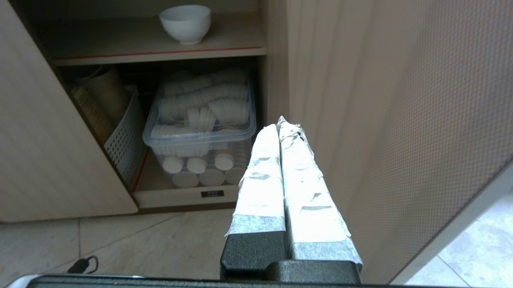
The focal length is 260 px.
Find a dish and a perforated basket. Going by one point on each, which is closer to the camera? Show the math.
Dish: pixel (186, 22), depth ≈ 54.2 cm
Perforated basket: pixel (124, 139), depth ≈ 78.5 cm
Compare the depths: 54.2 < 78.5
Closer to the camera: dish
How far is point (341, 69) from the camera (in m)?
0.21
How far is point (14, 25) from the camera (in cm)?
40.4
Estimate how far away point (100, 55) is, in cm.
57.4
